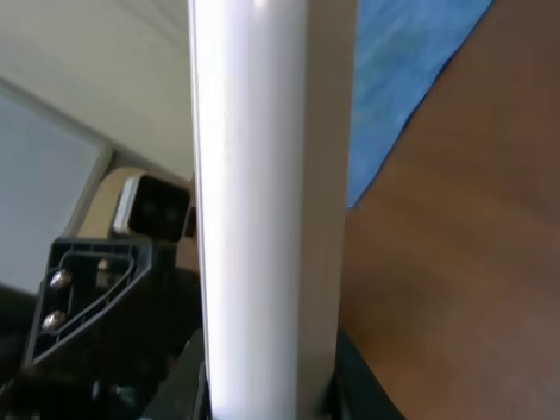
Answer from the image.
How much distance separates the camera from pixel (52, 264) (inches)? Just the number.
7.9
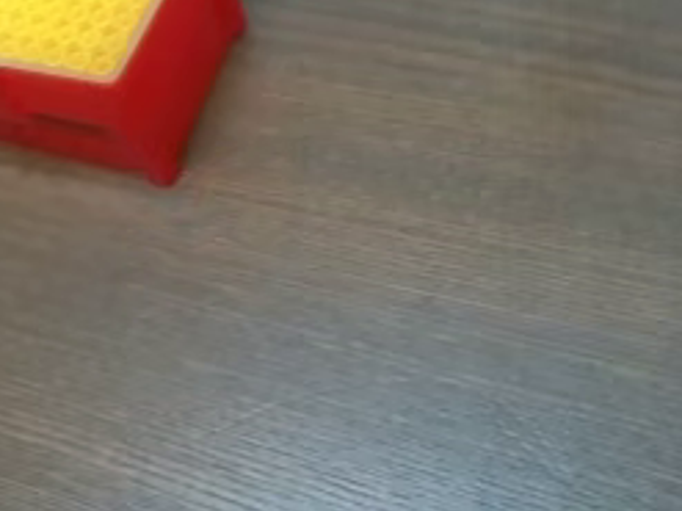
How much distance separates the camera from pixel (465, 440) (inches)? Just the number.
10.8
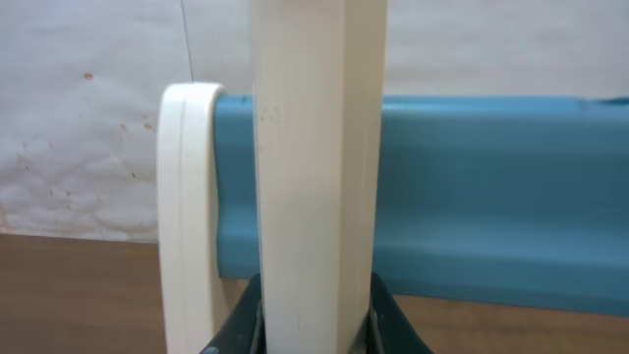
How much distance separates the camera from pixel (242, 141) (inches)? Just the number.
3.9
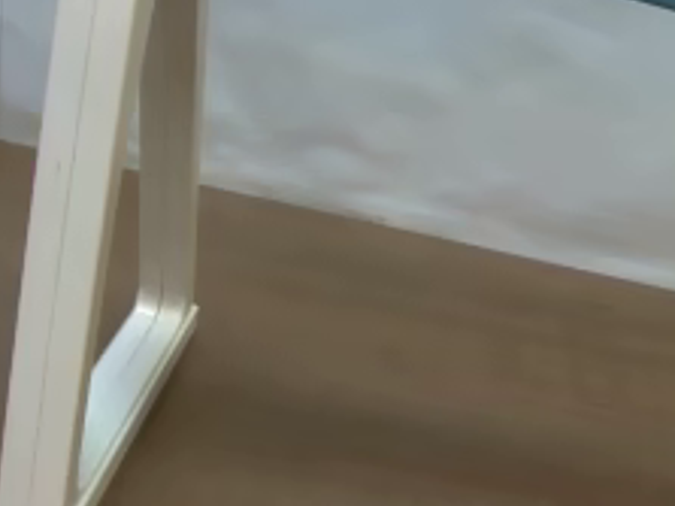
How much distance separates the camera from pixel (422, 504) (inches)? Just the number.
15.4
